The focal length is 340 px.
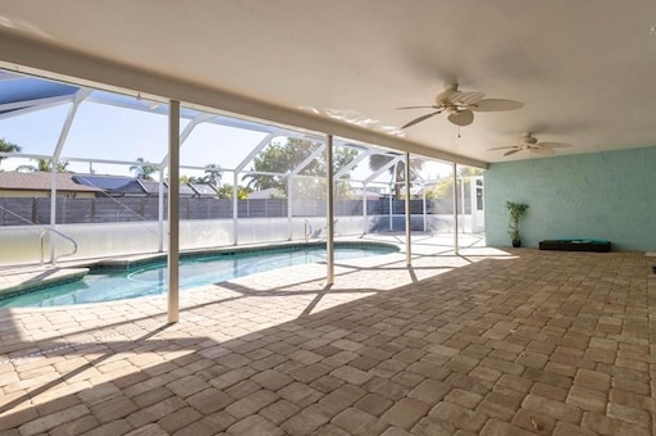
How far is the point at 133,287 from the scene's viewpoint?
631cm

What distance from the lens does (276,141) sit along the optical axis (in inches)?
439

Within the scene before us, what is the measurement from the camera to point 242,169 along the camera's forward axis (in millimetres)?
9578

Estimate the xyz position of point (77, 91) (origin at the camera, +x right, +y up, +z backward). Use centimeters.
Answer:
(-421, 216, -619)

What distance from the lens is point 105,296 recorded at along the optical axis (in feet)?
18.9

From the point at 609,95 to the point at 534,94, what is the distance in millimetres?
978

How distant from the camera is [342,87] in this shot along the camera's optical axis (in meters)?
3.60

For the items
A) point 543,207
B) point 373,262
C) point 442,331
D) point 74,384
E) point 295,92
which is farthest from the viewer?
point 543,207

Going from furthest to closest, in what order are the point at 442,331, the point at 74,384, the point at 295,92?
the point at 295,92, the point at 442,331, the point at 74,384

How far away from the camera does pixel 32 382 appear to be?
2494 mm

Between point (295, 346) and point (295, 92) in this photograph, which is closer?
point (295, 346)

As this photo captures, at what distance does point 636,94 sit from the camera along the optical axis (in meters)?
3.72

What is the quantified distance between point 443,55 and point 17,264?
8.25 meters

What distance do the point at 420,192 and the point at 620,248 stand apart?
270 inches

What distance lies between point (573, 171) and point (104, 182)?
1112 centimetres

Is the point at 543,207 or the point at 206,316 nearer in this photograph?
the point at 206,316

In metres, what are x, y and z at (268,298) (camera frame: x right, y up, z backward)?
(-0.72, -1.00, -4.46)

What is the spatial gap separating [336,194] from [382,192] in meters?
2.45

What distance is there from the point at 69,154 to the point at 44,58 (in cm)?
570

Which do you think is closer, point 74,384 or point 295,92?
point 74,384

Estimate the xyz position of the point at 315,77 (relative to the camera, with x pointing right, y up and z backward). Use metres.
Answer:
(-0.11, 1.37, -3.32)

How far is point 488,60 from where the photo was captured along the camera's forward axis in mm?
2866

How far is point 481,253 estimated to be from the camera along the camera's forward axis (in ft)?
25.8
